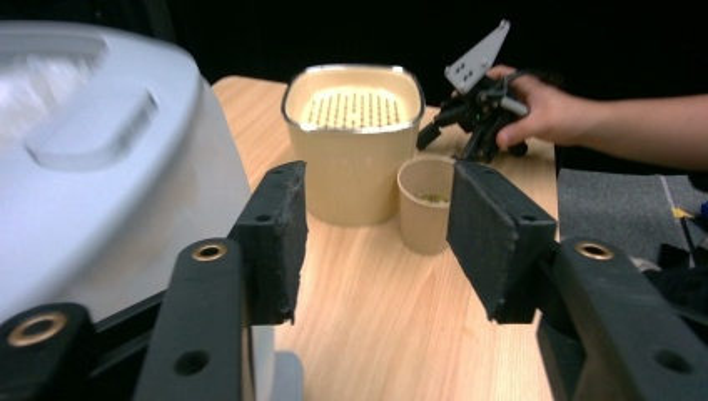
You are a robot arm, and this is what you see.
How do the surface at 60,281 and the surface at 408,360 compare, which is closer to the camera?
The surface at 60,281
Estimate the distance from the camera to the surface at 27,258.
7.1 cm
From the surface at 239,20, how far is the surface at 157,59?
118.8 cm
Estimate the camera's range to the surface at 40,81.
17.4 cm
